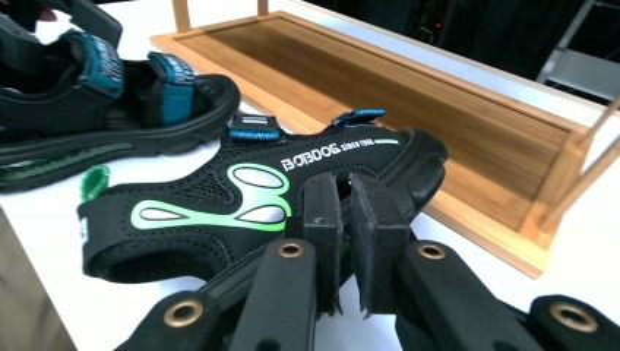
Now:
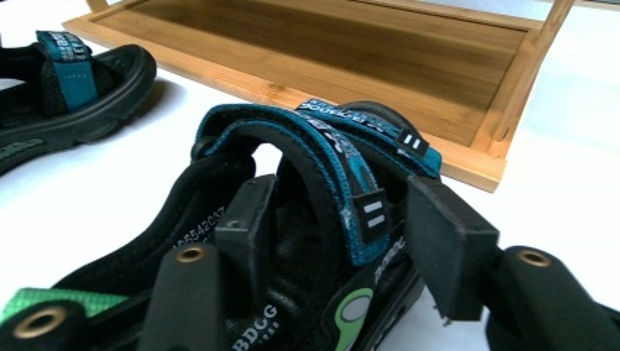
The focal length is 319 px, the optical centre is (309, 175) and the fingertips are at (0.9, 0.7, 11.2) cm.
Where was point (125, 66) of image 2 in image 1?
[214, 94]
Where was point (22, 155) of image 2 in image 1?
[111, 155]
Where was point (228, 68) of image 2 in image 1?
[299, 110]
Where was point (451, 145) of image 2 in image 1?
[500, 227]
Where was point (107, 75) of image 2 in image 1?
[201, 100]
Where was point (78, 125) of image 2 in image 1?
[166, 138]
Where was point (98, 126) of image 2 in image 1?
[182, 142]
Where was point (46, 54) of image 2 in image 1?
[159, 75]
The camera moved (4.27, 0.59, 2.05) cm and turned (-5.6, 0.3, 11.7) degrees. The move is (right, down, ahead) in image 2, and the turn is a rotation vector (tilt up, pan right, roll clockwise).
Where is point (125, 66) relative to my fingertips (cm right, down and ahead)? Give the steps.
Same point in image 1: (214, 94)
Lens distortion: small
Without the rotation = (214, 94) rotated by (5.6, -0.3, -11.7) degrees = (191, 82)
Parallax in x = 191 - 125 = 66 px
Pixels from centre = 191 - 309 = -118 px
Depth = (focal length · move right - pixels from centre · move ahead) / parallax = (319 · 4.27 - (-118) · 2.05) / 66 = (1362.13 - (-241.9)) / 66 = 1604.03 / 66 = 24.3 cm
Right of the camera = (x - centre x) · depth / focal length = (125 - 309) · 24.3 / 319 = -14.0 cm
Down from the camera = (y - centre y) · depth / focal length = (66 - 175) · 24.3 / 319 = -8.3 cm
From the fingertips = (right, down, depth) - fingertips = (-14.0, -8.3, 24.3) - (0.9, 0.7, 11.2) = (-14.9, -9.0, 13.1) cm
If I closed now, would that point be between the fingertips? no
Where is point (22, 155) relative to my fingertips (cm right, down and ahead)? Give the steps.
Same point in image 1: (111, 155)
Lens distortion: small
Without the rotation = (111, 155) rotated by (5.6, -0.3, -11.7) degrees = (105, 165)
Parallax in x = 105 - 22 = 83 px
Pixels from centre = 105 - 309 = -204 px
Depth = (focal length · move right - pixels from centre · move ahead) / parallax = (319 · 4.27 - (-204) · 2.05) / 83 = (1362.13 - (-418.2)) / 83 = 1780.33 / 83 = 21.4 cm
Right of the camera ≈ -19.5 cm
Down from the camera ≈ -1.3 cm
From the fingertips = (right, down, depth) - fingertips = (-19.5, -1.3, 21.4) - (0.9, 0.7, 11.2) = (-20.4, -2.0, 10.2) cm
If I closed now, would that point be between the fingertips? no
